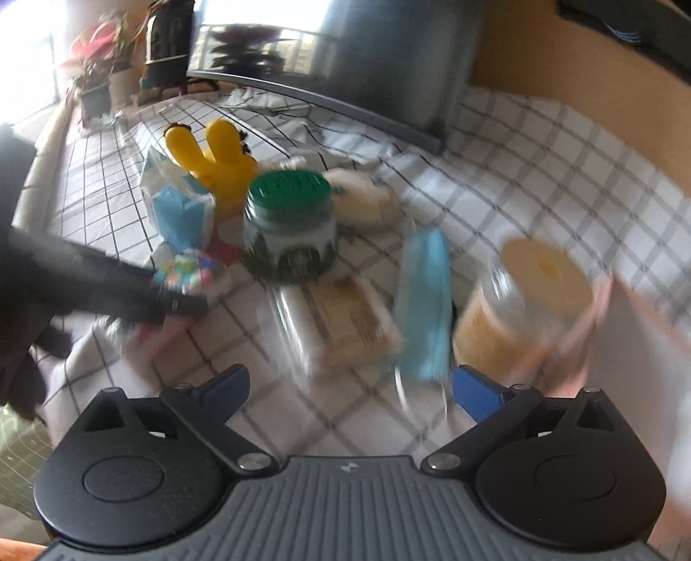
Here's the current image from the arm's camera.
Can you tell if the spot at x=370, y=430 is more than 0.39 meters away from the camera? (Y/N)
N
